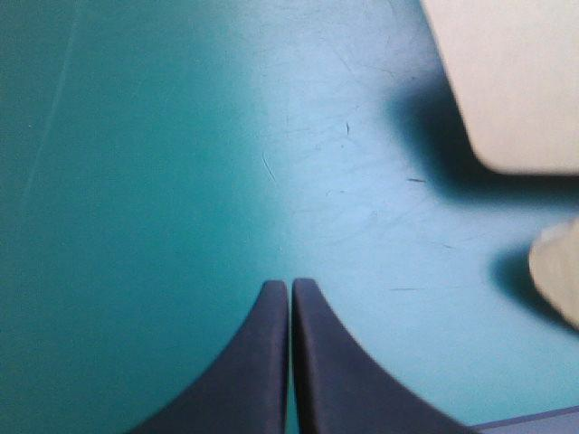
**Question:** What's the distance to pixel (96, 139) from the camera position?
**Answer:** Its depth is about 27.5 cm.

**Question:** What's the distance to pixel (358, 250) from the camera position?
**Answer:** Its depth is about 24.5 cm.

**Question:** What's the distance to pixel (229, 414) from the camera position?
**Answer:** Its depth is about 6.2 cm.

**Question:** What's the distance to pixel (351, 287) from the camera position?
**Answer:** Its depth is about 23.9 cm.

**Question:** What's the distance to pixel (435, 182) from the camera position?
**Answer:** Its depth is about 25.4 cm.

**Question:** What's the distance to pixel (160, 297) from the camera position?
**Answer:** Its depth is about 24.5 cm.

